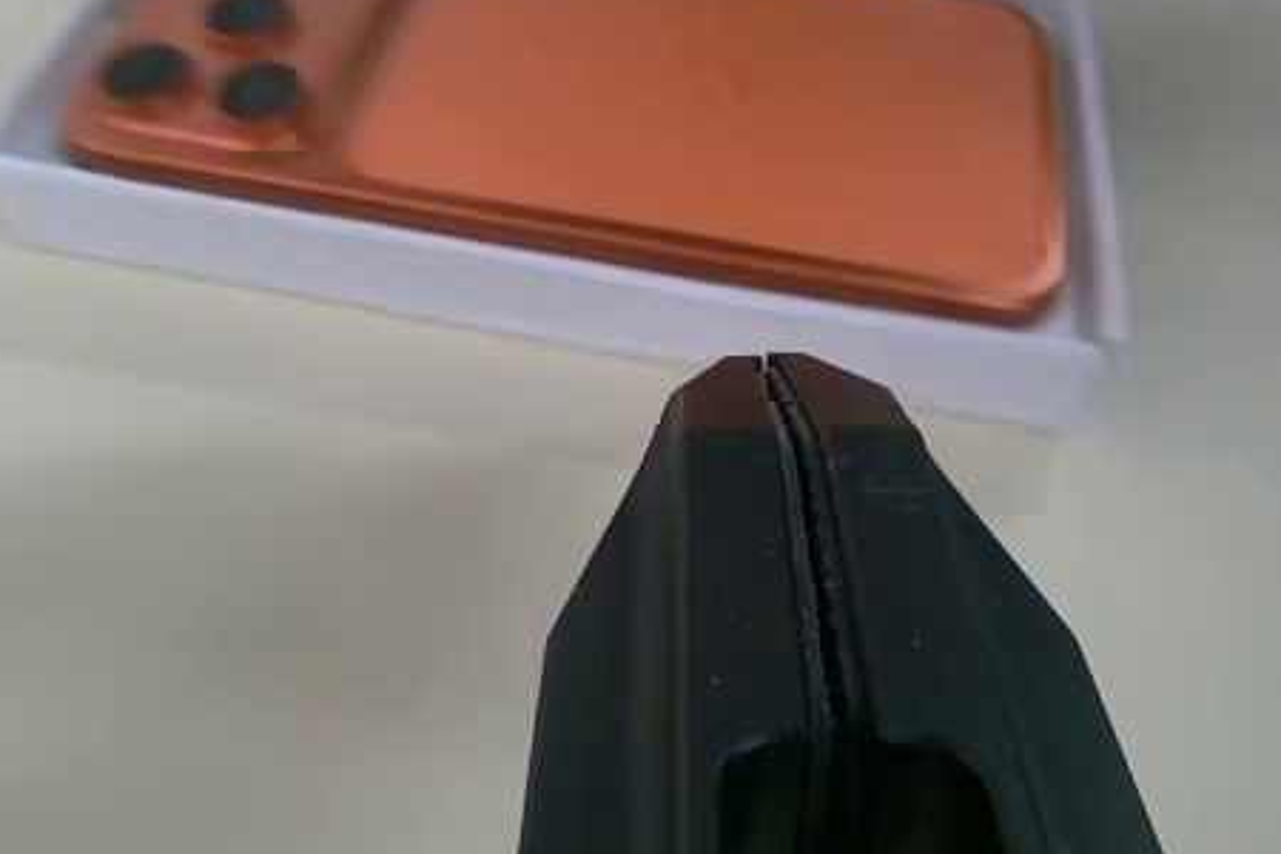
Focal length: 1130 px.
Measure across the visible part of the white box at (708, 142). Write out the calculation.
Real size ≈ 18.0 cm
Endpoints: (67, 29), (1115, 215)
Size in pixels = sqrt((1115 - 67)^2 + (215 - 29)^2) = 1064 px
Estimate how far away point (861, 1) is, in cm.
20.6
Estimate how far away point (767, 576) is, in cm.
6.5
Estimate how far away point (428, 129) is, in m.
0.177
